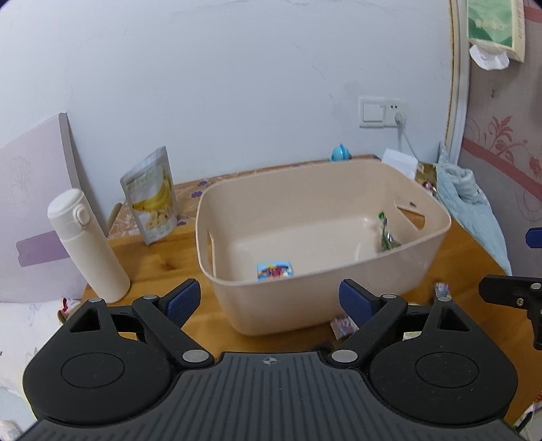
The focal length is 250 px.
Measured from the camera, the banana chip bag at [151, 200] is 16.5 inches away.
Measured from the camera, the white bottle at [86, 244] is 10.6 inches away.
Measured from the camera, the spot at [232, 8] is 16.5 inches away.
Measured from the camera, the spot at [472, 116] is 23.5 inches away.
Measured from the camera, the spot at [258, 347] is 10.8 inches away.
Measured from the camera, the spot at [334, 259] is 14.9 inches away.
